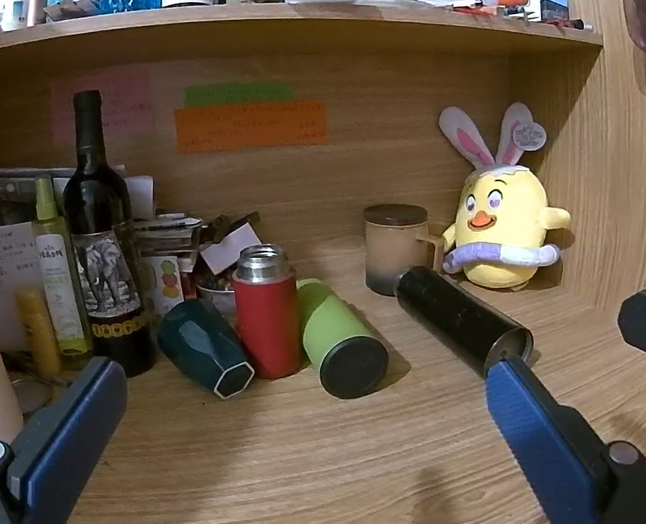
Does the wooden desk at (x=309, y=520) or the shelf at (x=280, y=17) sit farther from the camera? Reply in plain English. My answer is the shelf.
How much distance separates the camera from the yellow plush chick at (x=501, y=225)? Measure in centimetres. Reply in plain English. About 55.0 cm from the camera.
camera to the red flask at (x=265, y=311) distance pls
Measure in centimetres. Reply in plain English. 39.7 cm, roughly.
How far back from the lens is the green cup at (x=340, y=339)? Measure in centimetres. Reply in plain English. Somewhere near 37.8 cm.
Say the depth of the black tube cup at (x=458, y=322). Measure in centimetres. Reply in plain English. The camera is 42.3 cm from the black tube cup at (x=458, y=322).
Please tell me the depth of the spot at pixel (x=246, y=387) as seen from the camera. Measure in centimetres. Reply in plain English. The depth is 40.6 cm.
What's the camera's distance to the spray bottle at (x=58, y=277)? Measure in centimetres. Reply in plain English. Estimated at 39.0 cm.
